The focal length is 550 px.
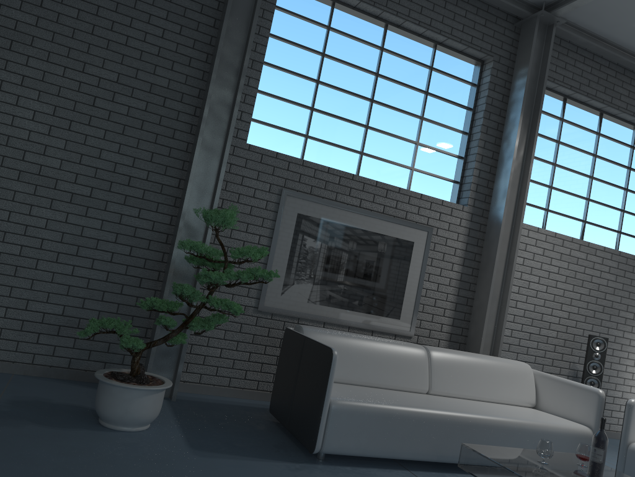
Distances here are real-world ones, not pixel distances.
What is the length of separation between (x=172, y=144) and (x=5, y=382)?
198cm

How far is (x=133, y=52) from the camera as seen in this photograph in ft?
13.4

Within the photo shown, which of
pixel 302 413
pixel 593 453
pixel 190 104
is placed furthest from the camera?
pixel 190 104

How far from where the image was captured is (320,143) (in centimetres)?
486

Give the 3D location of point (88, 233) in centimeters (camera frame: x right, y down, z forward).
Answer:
(-165, -3, 396)

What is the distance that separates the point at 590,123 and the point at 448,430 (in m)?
4.21

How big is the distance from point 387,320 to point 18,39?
3.57 meters

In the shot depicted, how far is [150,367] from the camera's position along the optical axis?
384cm

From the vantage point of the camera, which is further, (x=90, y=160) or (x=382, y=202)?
(x=382, y=202)

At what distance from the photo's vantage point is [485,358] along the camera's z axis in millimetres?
4425

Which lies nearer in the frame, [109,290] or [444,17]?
[109,290]

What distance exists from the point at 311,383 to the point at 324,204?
1746 millimetres

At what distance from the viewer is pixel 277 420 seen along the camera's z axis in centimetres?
375

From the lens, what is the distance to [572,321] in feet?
18.8

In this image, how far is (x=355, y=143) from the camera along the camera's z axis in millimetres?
4989

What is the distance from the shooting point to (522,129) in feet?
17.1

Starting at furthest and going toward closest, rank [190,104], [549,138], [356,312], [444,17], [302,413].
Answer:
[549,138]
[444,17]
[356,312]
[190,104]
[302,413]

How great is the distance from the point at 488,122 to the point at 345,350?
2.79 m

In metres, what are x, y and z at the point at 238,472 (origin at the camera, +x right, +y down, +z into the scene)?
(-0.40, 1.18, 2.78)

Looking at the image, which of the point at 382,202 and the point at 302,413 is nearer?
the point at 302,413

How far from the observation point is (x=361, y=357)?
3.92 metres

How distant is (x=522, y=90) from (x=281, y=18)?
2.31 meters

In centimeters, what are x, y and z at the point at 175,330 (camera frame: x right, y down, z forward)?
(-83, 53, 321)
